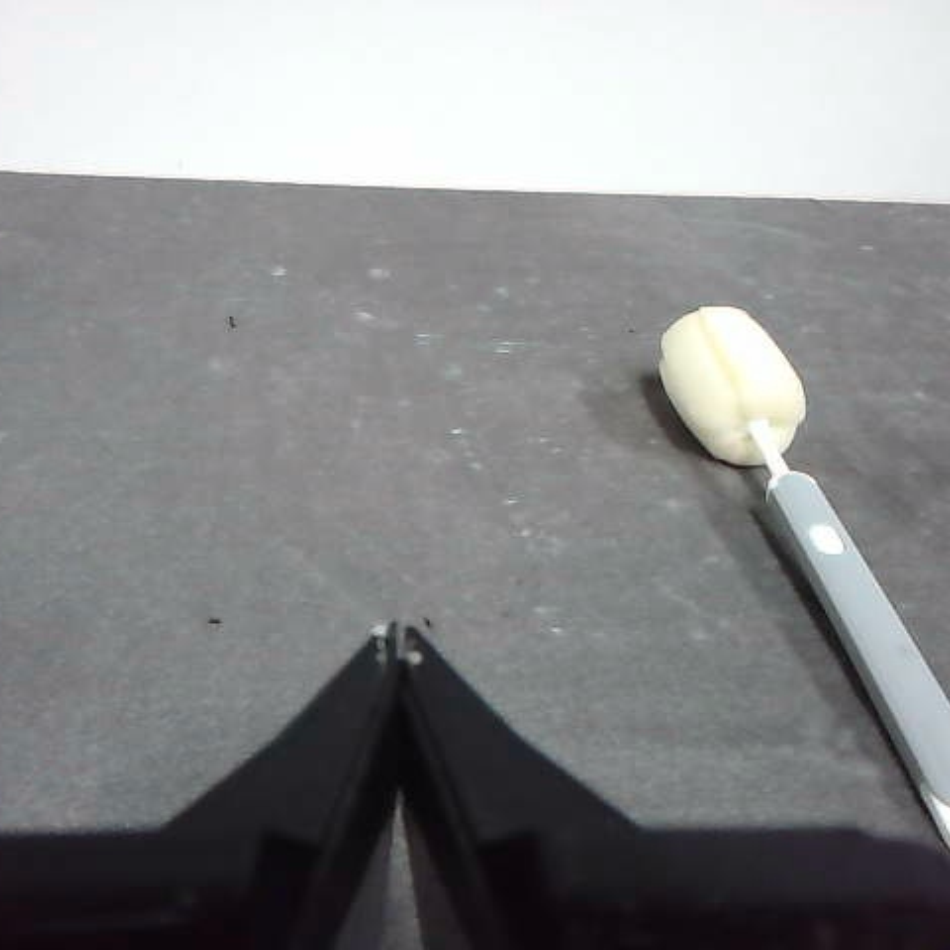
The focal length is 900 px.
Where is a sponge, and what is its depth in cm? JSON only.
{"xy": [727, 377], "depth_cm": 39.8}
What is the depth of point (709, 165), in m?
0.766
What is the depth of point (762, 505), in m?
0.391
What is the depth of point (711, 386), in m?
0.401
